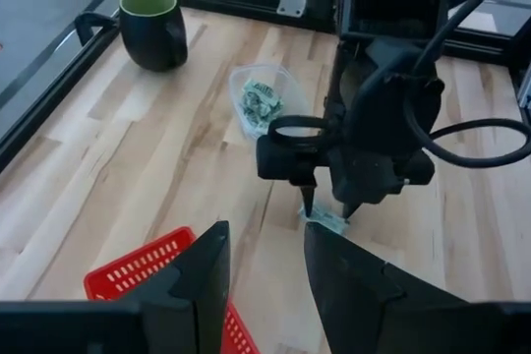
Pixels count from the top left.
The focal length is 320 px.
* **the red basket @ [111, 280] horizontal side vs hand:** Left
